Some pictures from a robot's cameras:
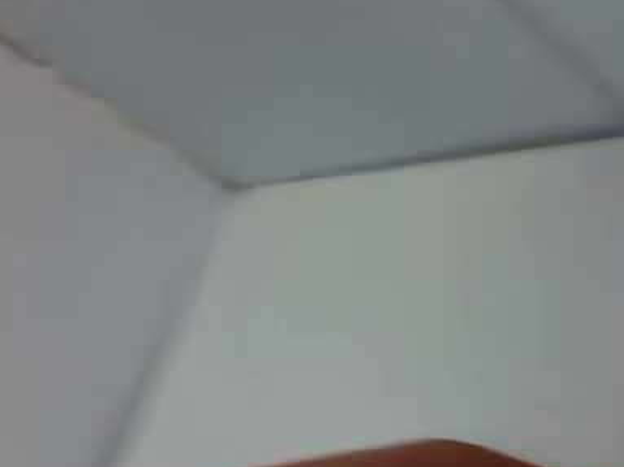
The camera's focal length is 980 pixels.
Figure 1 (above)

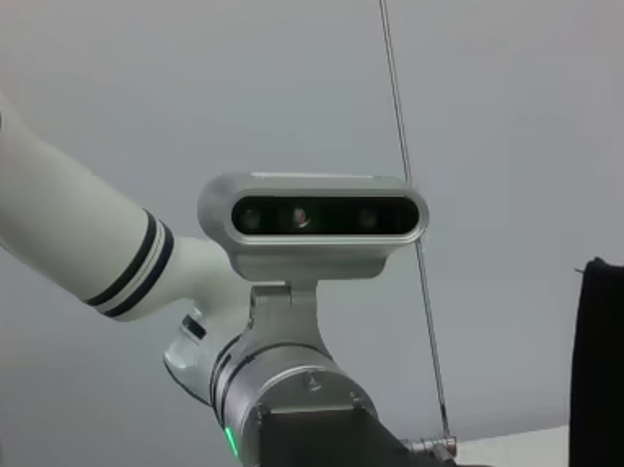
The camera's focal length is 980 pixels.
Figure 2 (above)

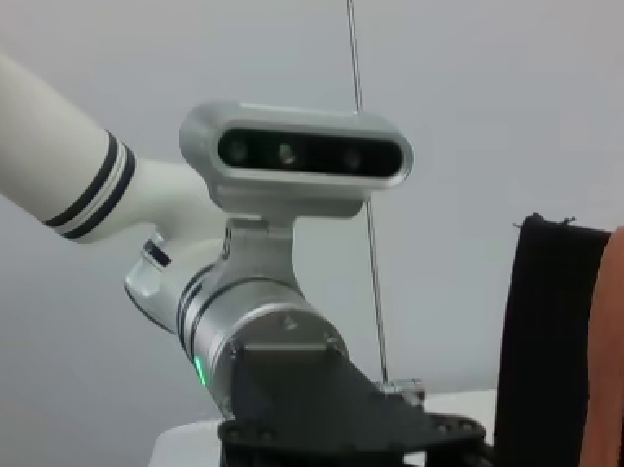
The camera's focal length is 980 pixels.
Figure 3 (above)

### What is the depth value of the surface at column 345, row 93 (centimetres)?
81.3

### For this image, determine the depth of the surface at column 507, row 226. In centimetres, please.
82.3

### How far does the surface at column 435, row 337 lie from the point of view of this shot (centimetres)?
83.5

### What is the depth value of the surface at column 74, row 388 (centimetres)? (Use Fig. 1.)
76.1

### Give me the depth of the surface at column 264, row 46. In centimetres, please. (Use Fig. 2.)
81.6

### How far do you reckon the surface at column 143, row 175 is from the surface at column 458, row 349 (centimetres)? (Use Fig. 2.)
30.3

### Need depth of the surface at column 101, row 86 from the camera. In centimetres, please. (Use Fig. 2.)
82.5

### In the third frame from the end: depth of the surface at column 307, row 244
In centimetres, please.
68.7

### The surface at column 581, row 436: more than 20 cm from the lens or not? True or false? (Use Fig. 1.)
true

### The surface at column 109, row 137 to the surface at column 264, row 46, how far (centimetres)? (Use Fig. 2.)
15.0

